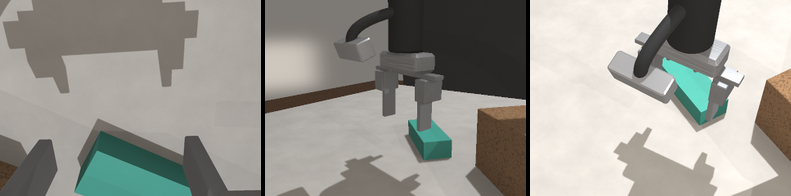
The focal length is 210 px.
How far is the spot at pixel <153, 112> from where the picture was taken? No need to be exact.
183 mm.
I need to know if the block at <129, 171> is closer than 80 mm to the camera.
No.
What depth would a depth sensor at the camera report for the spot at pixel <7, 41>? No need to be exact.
157 mm.
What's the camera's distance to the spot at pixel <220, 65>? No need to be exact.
170 mm.
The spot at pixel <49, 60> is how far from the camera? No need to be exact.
163 mm.
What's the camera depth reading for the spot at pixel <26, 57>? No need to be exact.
162 mm.
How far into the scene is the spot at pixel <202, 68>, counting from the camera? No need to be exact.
170 mm.
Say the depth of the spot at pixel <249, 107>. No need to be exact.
185 mm.
